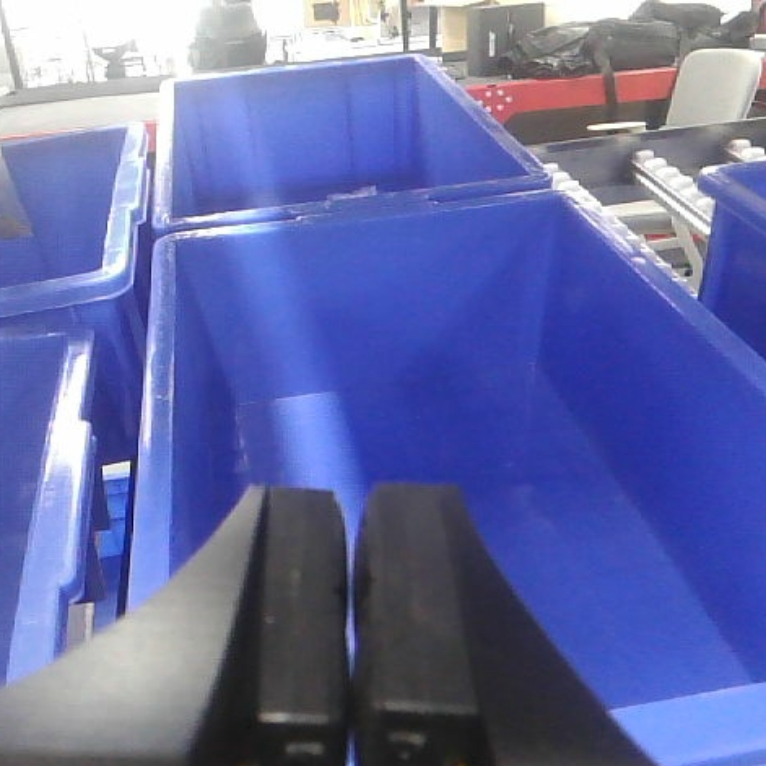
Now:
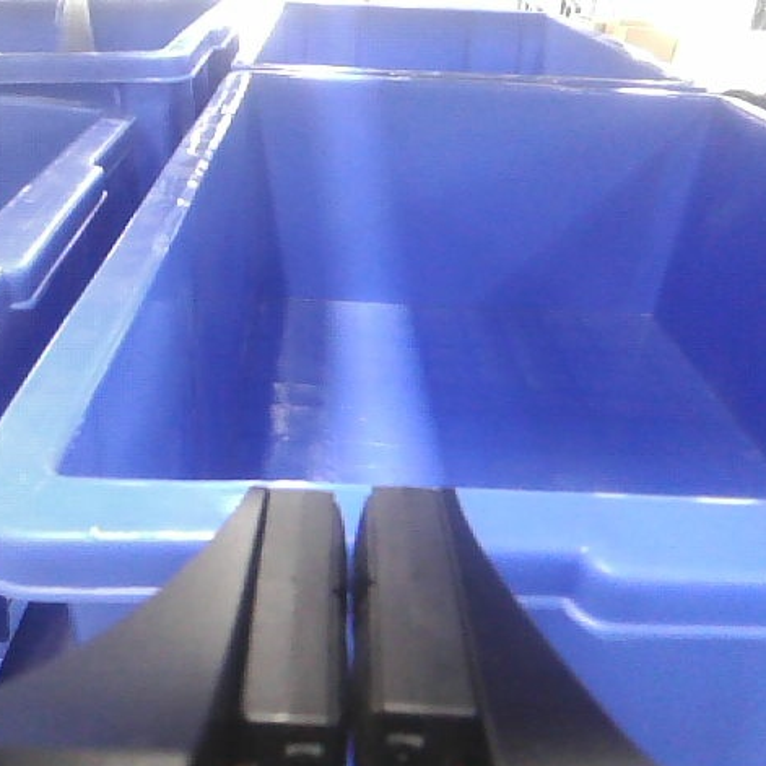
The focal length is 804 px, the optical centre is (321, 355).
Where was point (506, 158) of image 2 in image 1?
[398, 268]
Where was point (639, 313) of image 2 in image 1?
[527, 364]
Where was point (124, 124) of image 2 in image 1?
[87, 347]
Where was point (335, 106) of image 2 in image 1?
[249, 253]
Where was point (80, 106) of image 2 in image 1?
[44, 331]
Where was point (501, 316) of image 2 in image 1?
[416, 388]
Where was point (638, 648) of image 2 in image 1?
out of view
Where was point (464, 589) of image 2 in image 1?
on the gripper
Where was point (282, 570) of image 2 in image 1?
moved
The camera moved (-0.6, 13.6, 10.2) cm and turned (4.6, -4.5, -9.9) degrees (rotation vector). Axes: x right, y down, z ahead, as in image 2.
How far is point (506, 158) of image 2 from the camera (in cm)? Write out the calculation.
In image 1: (398, 268)
Lens distortion: small
Without the rotation = (398, 268) rotated by (-4.6, 4.5, 9.9) degrees = (470, 352)
Parallax in y = 352 - 158 = 194 px
Pixels from centre = 352 - 355 = -3 px
Depth = (focal length * move down - pixels from centre * move ahead) / parallax = (804 * 13.6 - (-3) * 10.2) / 194 = (10934.4 - (-30.6)) / 194 = 10965 / 194 = 56.5 cm
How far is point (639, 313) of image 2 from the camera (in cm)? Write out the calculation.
In image 1: (527, 364)
Lens distortion: small
Without the rotation = (527, 364) rotated by (-4.6, 4.5, 9.9) degrees = (587, 471)
Parallax in y = 471 - 313 = 158 px
Pixels from centre = 471 - 355 = 116 px
Depth = (focal length * move down - pixels from centre * move ahead) / parallax = (804 * 13.6 - 116 * 10.2) / 158 = (10934.4 - 1183.2) / 158 = 9751.2 / 158 = 61.7 cm
